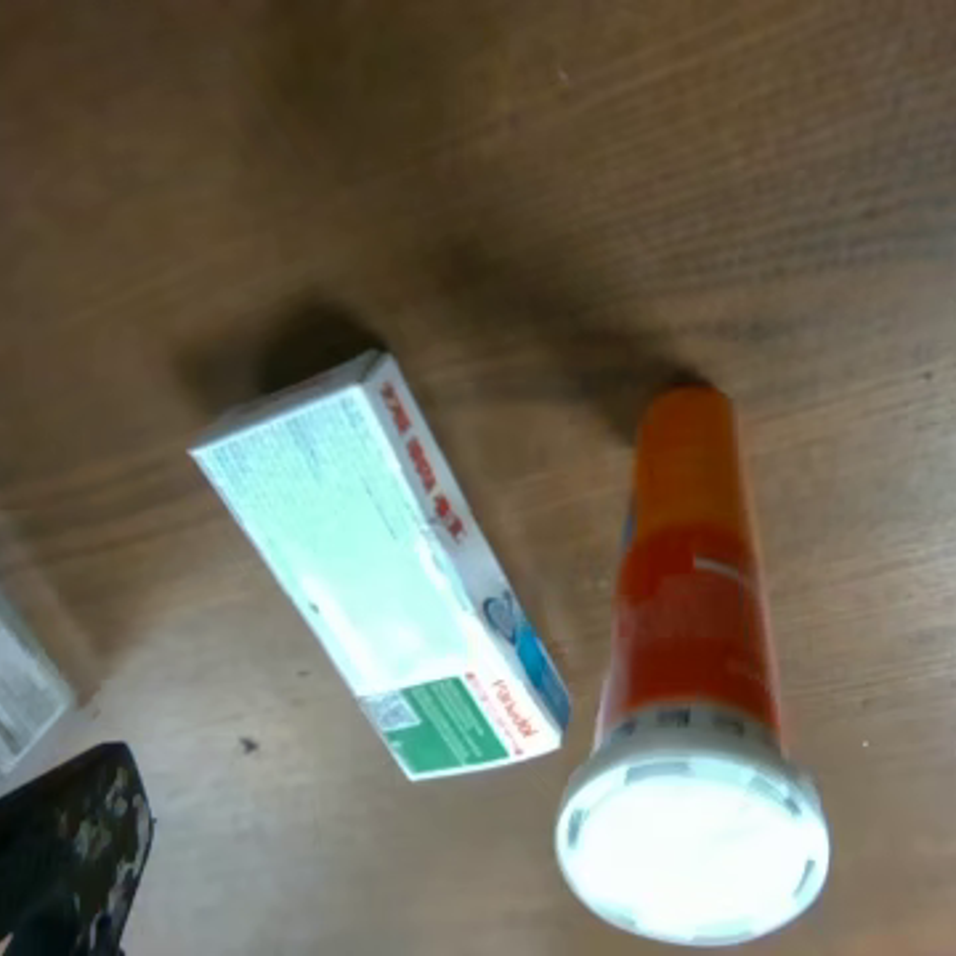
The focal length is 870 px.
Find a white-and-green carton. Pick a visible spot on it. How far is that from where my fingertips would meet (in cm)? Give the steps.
Where the fingertips would meet: at (558, 791), depth ≈ 9.5 cm
White-and-green carton: at (322, 466), depth ≈ 21.4 cm
Forward = object depth - fingertip depth = 21.4 - 9.5 = 11.9 cm
Right of the fingertips ≈ -5.9 cm
Down from the fingertips ≈ -3.7 cm
Distance = √(forward² + right² + down²) = √(11.9² + (-5.9)² + (-3.7)²) = 13.8 cm
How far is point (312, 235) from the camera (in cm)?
22.0
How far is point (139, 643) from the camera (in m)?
0.289
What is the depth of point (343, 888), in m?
0.328
